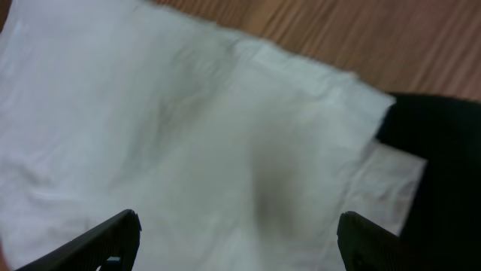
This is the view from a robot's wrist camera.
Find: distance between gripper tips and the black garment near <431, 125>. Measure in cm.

18 centimeters

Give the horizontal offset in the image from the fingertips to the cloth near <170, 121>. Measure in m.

left: 0.06 meters

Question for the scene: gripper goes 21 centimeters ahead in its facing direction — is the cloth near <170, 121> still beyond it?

no

